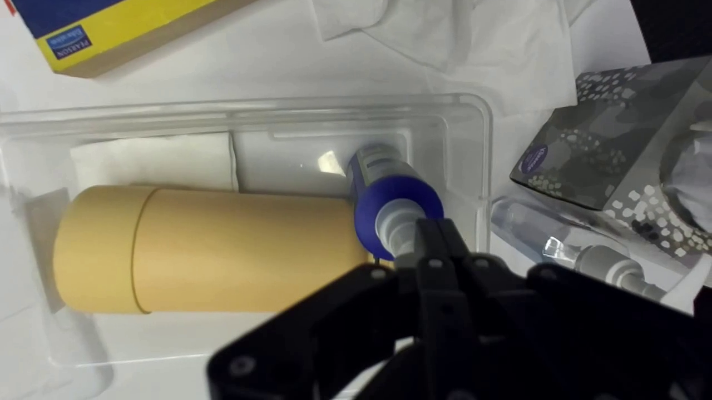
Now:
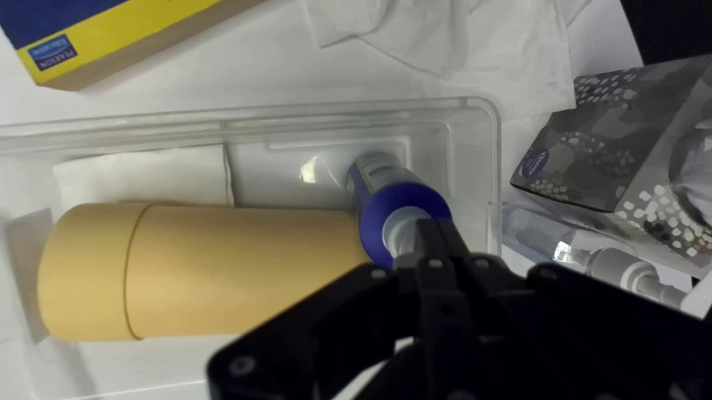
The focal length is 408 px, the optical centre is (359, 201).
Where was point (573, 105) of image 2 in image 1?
[574, 102]
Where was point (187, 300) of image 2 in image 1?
[189, 279]
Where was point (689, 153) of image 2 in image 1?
[681, 154]
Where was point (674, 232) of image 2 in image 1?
[663, 232]
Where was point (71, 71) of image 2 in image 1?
[86, 60]
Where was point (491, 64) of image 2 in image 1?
[494, 59]
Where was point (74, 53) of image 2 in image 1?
[89, 43]
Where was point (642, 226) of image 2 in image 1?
[631, 225]
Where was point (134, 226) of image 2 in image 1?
[141, 208]
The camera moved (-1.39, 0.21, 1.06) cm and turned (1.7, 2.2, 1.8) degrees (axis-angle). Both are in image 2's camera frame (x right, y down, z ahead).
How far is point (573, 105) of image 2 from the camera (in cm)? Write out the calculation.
Match in image 1: (574, 102)
Lens distortion: small
Corrected for the turn = (574, 102) rotated by (-1.7, -2.2, -1.8) degrees = (550, 110)
Shift in x = 550 − 573 = -23 px
Pixels from centre = 550 − 359 = 191 px
Depth = (focal length × move right − pixels from centre × move ahead) ÷ shift = (408 × (-1.39) − 191 × 1.06) ÷ (-23) = (-567.12 − 202.46) ÷ (-23) = -769.58 ÷ (-23) = 33.5 cm
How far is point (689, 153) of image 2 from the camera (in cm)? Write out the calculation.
Match in image 1: (681, 154)
Lens distortion: small
Corrected for the turn = (681, 154) rotated by (-1.7, -2.2, -1.8) degrees = (654, 158)
Shift in x = 654 − 689 = -35 px
Pixels from centre = 654 − 359 = 295 px
Depth = (focal length × move right − pixels from centre × move ahead) ÷ shift = (408 × (-1.39) − 295 × 1.06) ÷ (-35) = (-567.12 − 312.7) ÷ (-35) = -879.82 ÷ (-35) = 25.1 cm
